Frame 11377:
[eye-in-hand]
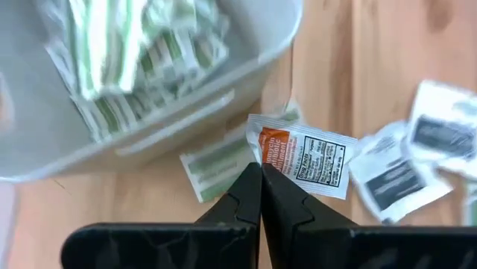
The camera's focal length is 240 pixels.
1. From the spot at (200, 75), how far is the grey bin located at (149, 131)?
71mm
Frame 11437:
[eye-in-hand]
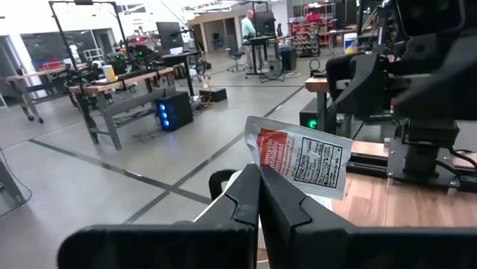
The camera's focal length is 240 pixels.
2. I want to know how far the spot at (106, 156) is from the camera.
2860mm
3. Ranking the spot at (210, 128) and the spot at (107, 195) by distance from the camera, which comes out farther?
the spot at (210, 128)
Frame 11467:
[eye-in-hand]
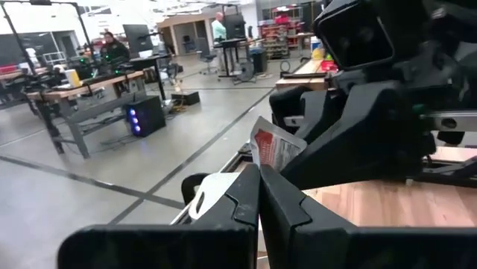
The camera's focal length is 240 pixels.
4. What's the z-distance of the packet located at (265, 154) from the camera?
132mm
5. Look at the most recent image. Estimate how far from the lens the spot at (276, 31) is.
5073mm
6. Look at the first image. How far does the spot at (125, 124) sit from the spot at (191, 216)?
74mm
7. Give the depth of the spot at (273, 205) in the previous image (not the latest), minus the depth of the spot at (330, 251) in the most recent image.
30mm
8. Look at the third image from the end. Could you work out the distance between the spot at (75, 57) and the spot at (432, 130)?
233mm
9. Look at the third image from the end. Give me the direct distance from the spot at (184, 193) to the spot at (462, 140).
187mm
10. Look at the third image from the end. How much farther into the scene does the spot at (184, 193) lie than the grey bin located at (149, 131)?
61mm
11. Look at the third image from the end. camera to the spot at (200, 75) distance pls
156mm
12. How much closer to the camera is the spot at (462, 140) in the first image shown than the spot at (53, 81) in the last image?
2190mm
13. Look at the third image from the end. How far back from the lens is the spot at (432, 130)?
161mm
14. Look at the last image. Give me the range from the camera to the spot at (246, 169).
98mm
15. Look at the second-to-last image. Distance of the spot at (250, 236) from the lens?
36mm
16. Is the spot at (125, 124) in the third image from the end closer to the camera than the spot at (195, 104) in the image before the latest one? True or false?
true
